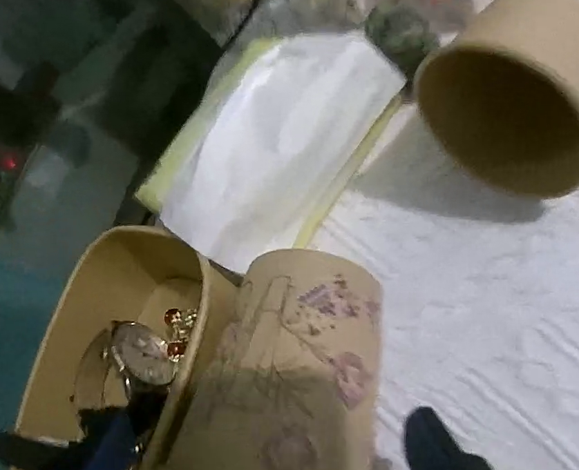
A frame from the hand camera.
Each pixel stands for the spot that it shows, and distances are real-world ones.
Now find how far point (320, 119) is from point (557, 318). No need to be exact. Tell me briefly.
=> About 131 mm, straight-line.
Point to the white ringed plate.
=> No white ringed plate in view, so I can't say.
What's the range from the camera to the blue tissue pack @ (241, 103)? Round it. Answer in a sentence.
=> I don't see a blue tissue pack.
